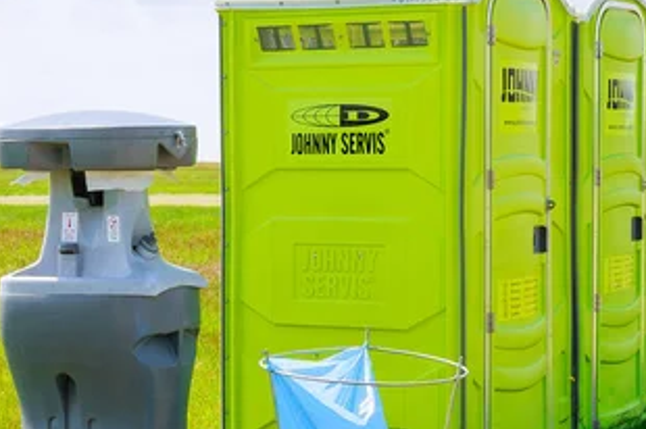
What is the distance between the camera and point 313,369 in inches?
249

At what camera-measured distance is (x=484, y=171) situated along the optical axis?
7.12 meters

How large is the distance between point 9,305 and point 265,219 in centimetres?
178

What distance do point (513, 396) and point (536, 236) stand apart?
30.5 inches

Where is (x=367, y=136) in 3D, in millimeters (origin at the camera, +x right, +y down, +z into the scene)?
(199, -347, 7235)

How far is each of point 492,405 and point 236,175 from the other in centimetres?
159

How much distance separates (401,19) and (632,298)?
2.77 metres

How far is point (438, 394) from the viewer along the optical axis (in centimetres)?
712

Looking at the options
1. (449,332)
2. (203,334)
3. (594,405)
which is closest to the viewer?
(449,332)

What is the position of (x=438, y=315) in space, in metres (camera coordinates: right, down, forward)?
(0.50, 0.44, 7.10)

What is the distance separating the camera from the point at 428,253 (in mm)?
7105

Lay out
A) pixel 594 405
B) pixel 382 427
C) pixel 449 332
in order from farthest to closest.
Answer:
1. pixel 594 405
2. pixel 449 332
3. pixel 382 427

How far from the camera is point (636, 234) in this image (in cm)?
912

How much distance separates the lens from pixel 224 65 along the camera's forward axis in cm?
759

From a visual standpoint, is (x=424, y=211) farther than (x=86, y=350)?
Yes

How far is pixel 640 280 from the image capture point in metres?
9.21

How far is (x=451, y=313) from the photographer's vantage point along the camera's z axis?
706cm

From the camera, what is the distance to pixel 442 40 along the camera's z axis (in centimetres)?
703

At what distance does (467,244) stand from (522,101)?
0.88 meters

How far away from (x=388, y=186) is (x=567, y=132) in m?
1.38

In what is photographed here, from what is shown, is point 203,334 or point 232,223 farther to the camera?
point 203,334

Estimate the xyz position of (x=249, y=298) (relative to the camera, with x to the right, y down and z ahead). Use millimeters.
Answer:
(-343, 392, 7594)
